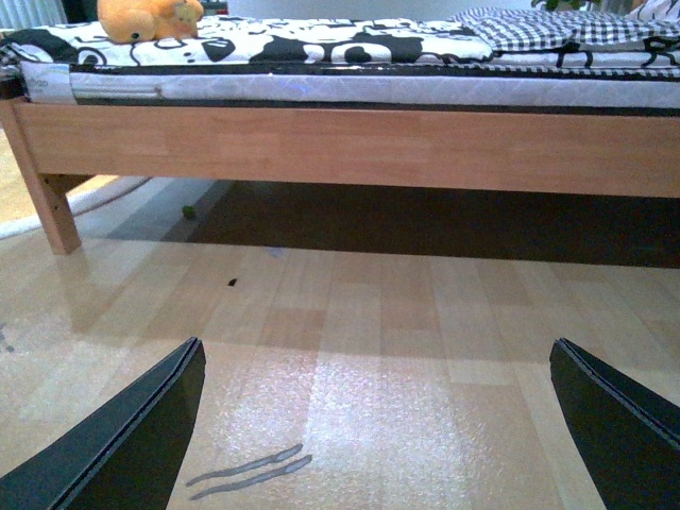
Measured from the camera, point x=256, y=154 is 96.2 centimeters away.
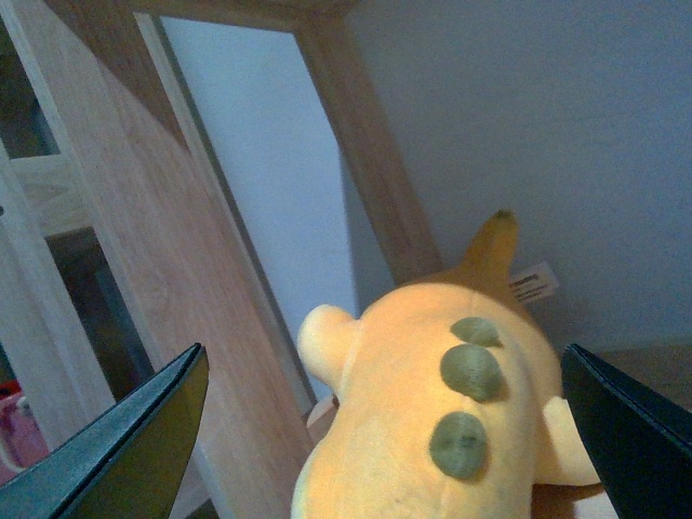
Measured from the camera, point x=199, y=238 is 24.9 centimeters away.
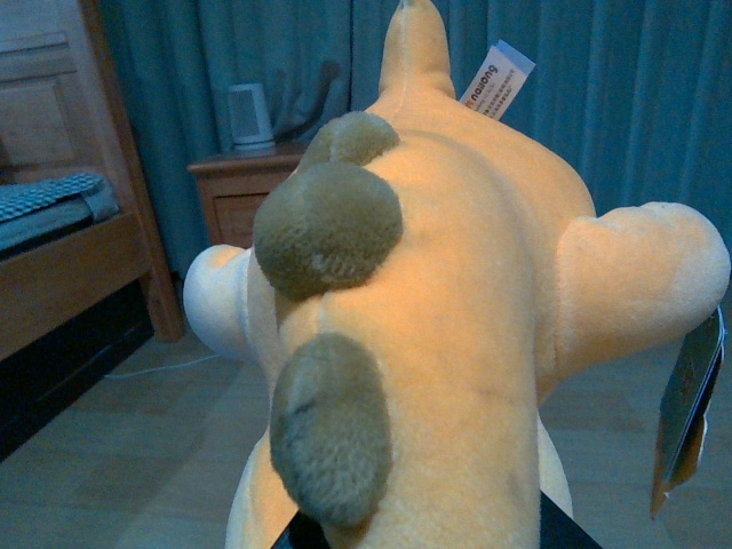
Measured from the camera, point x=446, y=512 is 6.0 centimeters away.
